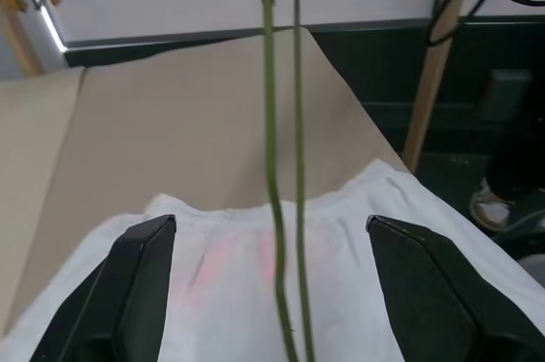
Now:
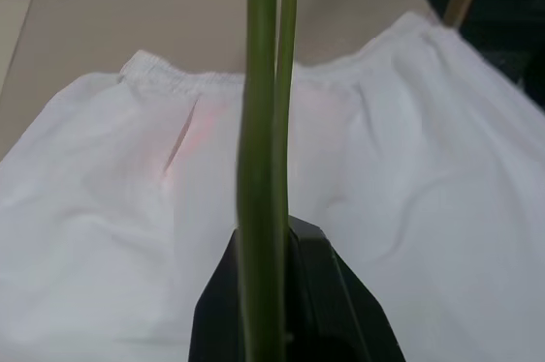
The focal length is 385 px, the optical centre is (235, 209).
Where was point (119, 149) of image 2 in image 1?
hidden
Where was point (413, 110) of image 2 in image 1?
hidden
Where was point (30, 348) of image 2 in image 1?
out of view
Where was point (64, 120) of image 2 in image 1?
[96, 253]
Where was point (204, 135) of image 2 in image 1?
[217, 266]
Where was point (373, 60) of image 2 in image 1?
[352, 198]
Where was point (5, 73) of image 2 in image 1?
[42, 209]
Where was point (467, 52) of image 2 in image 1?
[425, 193]
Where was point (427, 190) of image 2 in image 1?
hidden
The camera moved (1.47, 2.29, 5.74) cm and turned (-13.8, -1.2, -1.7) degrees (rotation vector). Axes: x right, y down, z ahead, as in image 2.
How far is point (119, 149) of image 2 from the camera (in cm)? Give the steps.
In image 1: hidden, so can't triangulate
Depth ≈ 28.7 cm
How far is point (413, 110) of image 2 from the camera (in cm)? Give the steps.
In image 1: hidden, so can't triangulate
Depth ≈ 27.1 cm
